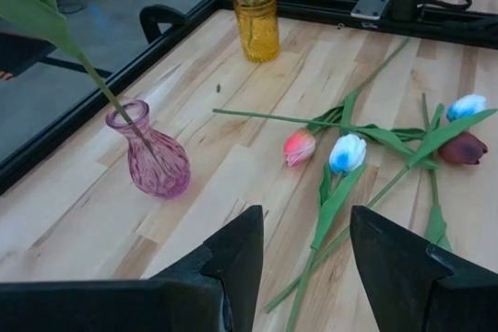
Question: Would pushing the purple vase away from the dark red tulip near (464, 148) send it rightward in this image?
Answer: no

Question: Taking x to grow rightward, would the offset dx = x_centre - x_object for the purple vase be positive or negative?
Answer: positive

Question: Which direction, left or right, would a camera pan that heads away from the leaf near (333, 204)?
Answer: left

Question: If the robot must leave behind whichever item appears nearer the bottom of the photo, which of the leaf or the white tulip near (349, 150) does it take?
Answer: the white tulip

Question: After turning the image a quarter turn clockwise, would the dark red tulip near (464, 148) sit above or below the leaf?
Answer: below

